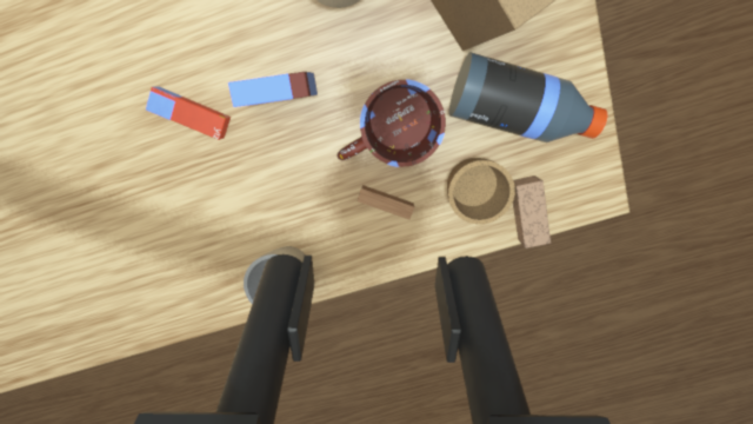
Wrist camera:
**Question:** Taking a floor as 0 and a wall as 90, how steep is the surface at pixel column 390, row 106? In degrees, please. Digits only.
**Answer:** 0

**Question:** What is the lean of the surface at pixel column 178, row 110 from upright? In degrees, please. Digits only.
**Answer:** 90

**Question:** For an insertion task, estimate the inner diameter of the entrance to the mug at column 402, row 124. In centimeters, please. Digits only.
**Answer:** 6.9

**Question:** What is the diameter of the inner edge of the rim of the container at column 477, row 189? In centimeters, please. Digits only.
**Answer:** 5.6

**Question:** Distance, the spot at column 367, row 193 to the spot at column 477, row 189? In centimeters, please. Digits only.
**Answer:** 11.9

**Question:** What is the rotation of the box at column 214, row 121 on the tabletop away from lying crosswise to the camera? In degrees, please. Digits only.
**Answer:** 23

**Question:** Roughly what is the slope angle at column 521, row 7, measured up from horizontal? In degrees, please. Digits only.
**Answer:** 0

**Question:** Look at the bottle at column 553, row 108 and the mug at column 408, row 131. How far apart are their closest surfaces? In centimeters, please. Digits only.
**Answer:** 1.0

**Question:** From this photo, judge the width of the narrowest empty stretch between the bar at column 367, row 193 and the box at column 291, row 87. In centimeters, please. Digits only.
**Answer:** 10.5

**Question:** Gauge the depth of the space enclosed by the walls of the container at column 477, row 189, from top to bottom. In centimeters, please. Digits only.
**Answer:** 3.8

